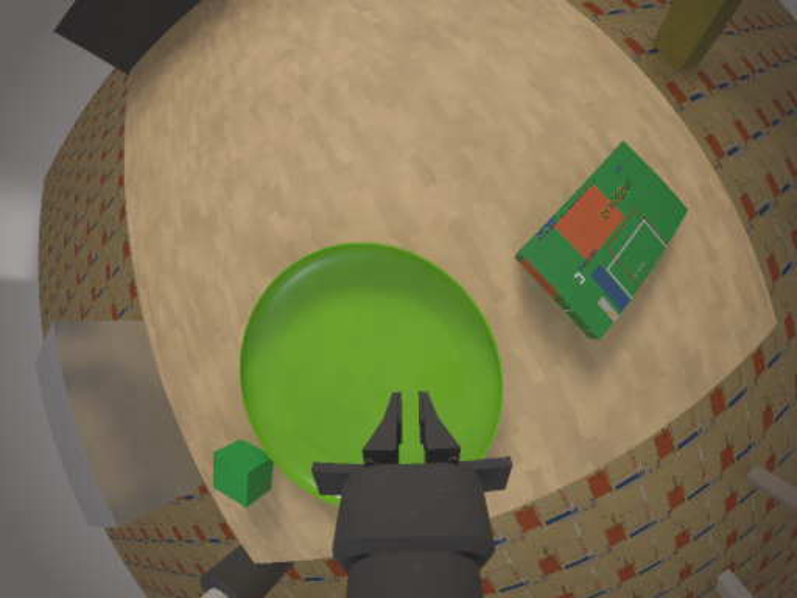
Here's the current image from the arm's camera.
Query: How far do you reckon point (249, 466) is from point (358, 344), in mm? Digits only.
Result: 156
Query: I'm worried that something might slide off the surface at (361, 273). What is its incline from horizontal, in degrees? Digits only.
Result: 20
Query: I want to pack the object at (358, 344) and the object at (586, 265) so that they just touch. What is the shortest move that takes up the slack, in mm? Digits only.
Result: 46
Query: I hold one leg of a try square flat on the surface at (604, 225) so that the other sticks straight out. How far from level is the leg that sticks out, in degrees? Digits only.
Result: 81
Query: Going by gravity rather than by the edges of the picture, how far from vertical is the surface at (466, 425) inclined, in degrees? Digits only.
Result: 69
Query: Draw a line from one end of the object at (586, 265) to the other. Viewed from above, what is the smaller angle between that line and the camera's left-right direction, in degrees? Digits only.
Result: 44
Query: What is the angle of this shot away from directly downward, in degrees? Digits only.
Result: 14
